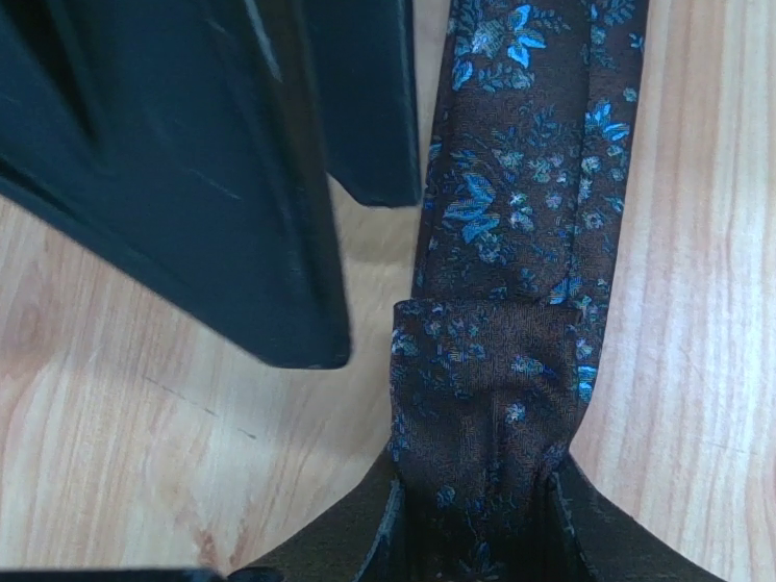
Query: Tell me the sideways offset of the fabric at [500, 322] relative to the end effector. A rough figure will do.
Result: right 4 millimetres
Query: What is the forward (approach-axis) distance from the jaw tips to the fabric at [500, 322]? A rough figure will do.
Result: 6 millimetres
